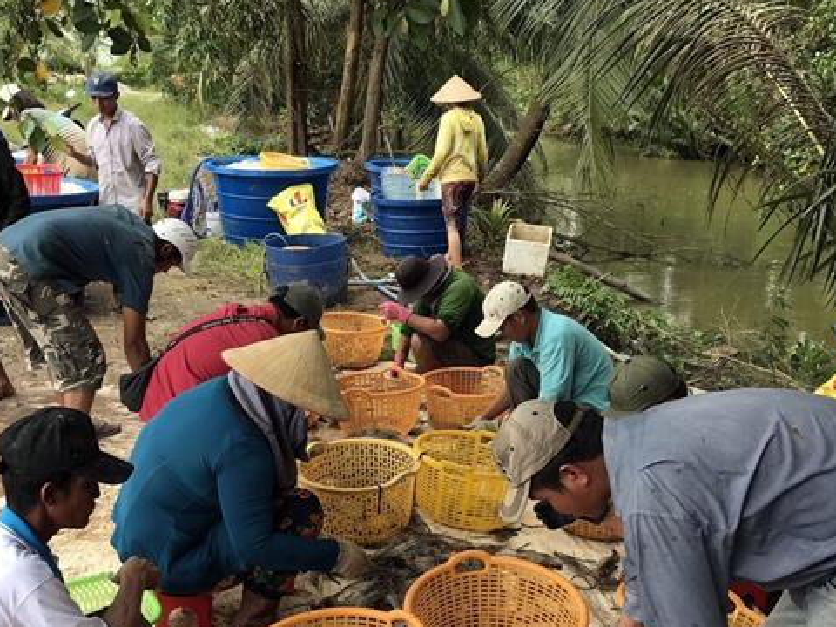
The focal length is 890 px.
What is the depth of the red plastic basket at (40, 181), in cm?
611.7
